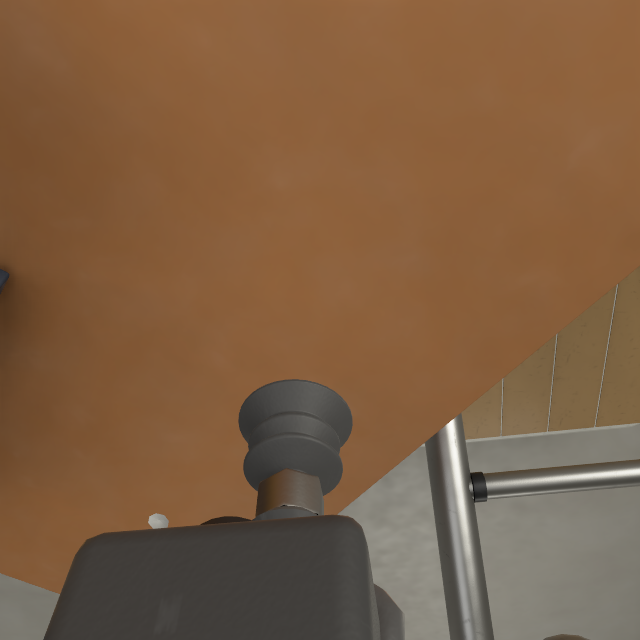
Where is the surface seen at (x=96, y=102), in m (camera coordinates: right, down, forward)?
(-0.110, -0.107, 0.299)

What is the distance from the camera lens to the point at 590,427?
1.268m

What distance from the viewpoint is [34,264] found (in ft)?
1.158

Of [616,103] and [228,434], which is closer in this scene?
[616,103]

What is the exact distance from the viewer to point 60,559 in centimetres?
52.4

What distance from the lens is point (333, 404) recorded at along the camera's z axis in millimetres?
128

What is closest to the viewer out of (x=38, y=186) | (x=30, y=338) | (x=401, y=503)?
(x=38, y=186)

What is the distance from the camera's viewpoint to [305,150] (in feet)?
1.025

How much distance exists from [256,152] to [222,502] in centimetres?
28.6

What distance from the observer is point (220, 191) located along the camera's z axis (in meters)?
0.326

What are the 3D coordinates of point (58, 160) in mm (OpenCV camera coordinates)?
(-136, -83, 316)

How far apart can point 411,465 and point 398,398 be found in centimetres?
119.4

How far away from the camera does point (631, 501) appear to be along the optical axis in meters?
1.628

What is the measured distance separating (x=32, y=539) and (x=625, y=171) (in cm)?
51.2

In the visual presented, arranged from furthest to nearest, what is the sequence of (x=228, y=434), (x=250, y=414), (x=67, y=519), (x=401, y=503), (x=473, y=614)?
(x=401, y=503)
(x=473, y=614)
(x=67, y=519)
(x=228, y=434)
(x=250, y=414)

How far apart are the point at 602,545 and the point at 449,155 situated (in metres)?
1.767

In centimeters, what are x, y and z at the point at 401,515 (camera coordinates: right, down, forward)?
(22.3, 53.5, 166.9)

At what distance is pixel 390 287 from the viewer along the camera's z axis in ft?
1.183

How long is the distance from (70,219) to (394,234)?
179 millimetres

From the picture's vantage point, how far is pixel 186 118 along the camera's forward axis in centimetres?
30.3

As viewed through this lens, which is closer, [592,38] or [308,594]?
[308,594]

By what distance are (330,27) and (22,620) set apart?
227.7 cm
